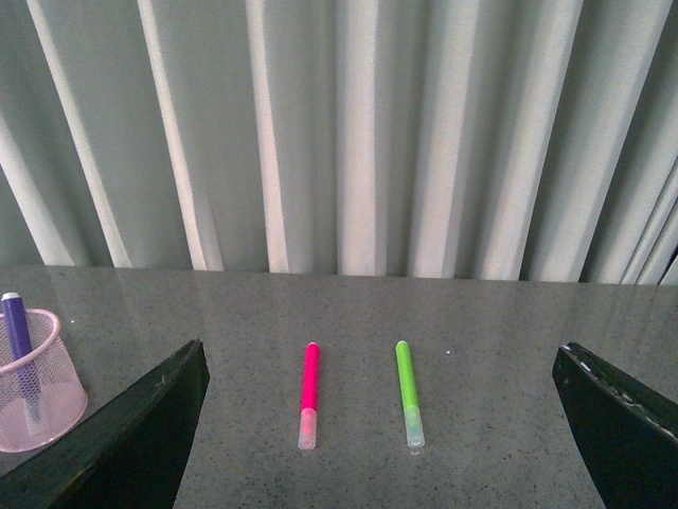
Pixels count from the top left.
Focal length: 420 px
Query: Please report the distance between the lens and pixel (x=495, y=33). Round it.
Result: 20 inches
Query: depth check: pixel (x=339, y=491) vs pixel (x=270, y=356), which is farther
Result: pixel (x=270, y=356)
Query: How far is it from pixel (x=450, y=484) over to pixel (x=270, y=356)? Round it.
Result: 9 inches
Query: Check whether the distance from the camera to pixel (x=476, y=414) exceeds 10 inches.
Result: yes
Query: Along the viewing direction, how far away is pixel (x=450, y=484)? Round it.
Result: 14 inches
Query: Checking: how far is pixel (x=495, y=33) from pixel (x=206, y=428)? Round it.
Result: 21 inches
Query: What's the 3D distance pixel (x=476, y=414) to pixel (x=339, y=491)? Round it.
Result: 6 inches
